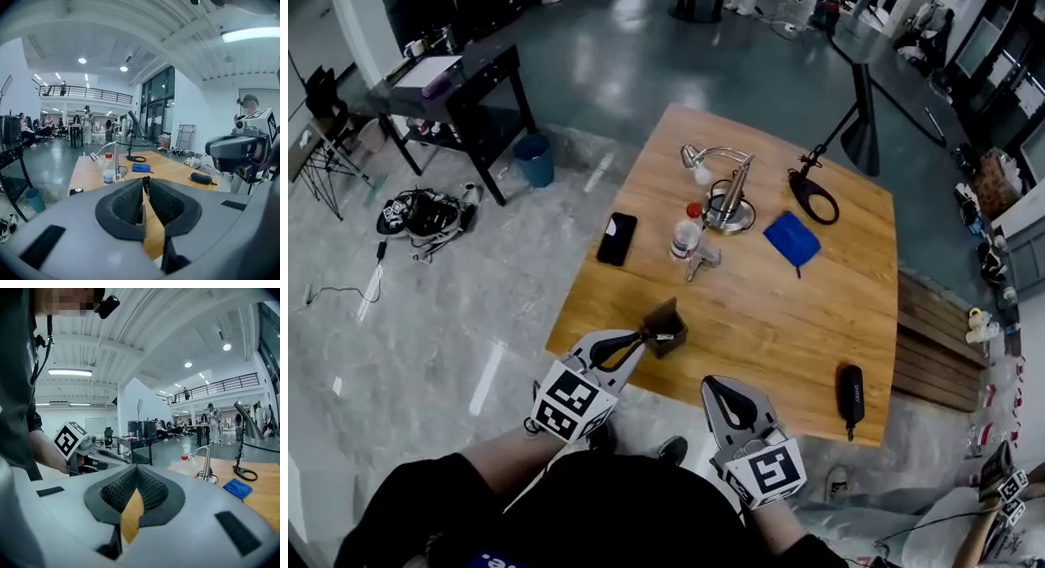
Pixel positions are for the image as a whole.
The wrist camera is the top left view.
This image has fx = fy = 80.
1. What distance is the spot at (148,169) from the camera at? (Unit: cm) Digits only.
67.6
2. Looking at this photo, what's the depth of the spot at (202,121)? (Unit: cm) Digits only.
222.5
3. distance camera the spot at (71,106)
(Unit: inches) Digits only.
159.8
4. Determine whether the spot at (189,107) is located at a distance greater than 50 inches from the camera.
Yep
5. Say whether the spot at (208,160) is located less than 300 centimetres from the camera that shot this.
Yep
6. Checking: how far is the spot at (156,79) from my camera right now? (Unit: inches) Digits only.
174.3
